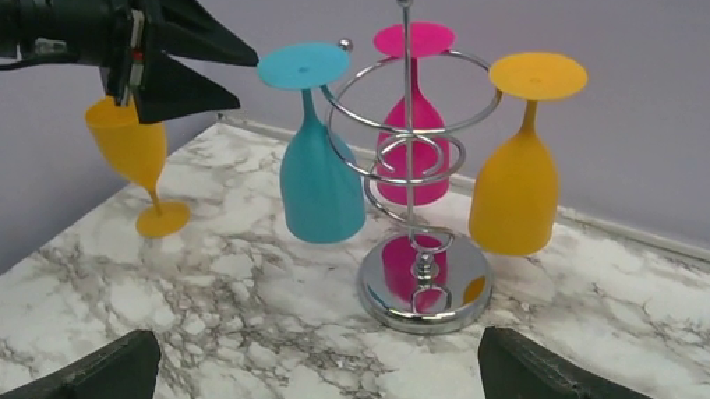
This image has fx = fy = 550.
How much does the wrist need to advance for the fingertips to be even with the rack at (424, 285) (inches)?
The rack at (424, 285): 11 in.
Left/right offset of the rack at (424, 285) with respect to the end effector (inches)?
Approximately 4 in right.
